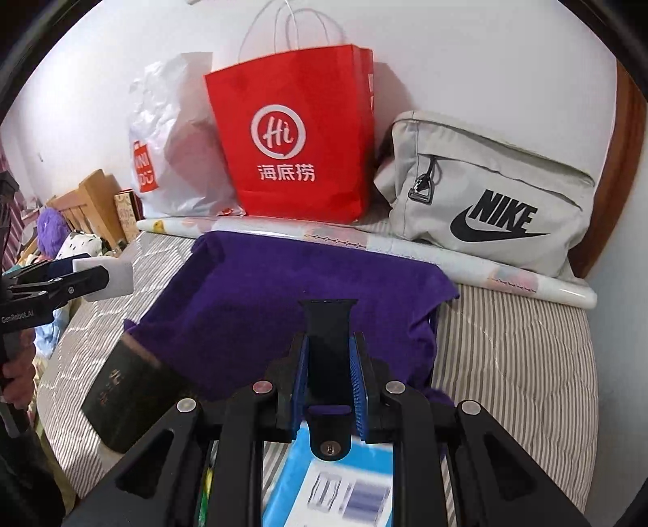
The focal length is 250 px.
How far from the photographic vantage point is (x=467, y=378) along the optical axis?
0.718 ft

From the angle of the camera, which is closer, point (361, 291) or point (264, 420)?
point (264, 420)

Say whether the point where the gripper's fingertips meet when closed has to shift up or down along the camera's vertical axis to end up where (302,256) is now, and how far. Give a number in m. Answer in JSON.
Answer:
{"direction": "up", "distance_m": 0.062}

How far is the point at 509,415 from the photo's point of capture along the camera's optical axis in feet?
0.594

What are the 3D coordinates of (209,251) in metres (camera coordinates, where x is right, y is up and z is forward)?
(-0.180, 0.038, 0.344)

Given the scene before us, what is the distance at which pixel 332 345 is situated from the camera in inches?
4.53

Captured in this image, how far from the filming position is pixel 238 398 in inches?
2.66

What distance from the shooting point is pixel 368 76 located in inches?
10.32

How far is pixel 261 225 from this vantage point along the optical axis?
1.150 feet

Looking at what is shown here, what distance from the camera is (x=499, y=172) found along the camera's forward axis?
0.773ft

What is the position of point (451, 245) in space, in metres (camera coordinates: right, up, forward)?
(0.158, 0.040, 0.296)

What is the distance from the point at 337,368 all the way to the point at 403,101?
1.315 ft

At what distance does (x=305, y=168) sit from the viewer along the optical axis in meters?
0.334

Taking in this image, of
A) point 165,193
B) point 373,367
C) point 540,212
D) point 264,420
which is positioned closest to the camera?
point 264,420

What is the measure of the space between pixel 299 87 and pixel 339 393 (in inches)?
12.76

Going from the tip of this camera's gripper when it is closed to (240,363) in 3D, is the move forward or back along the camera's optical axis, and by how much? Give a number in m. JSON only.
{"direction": "forward", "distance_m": 0.116}

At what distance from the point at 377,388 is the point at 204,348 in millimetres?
247

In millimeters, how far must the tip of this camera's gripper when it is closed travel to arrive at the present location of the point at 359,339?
25

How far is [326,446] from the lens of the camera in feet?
0.300

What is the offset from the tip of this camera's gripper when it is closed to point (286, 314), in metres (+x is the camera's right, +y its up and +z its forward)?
(-0.051, -0.008, 0.157)

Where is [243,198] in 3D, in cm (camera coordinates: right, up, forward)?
(-15.5, 14.0, 41.8)

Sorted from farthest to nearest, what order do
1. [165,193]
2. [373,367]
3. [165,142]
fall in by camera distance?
1. [165,193]
2. [165,142]
3. [373,367]

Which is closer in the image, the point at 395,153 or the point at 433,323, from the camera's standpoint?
the point at 433,323

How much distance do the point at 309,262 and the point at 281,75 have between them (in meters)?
0.254

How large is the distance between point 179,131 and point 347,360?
0.420m

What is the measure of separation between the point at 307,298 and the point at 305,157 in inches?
7.61
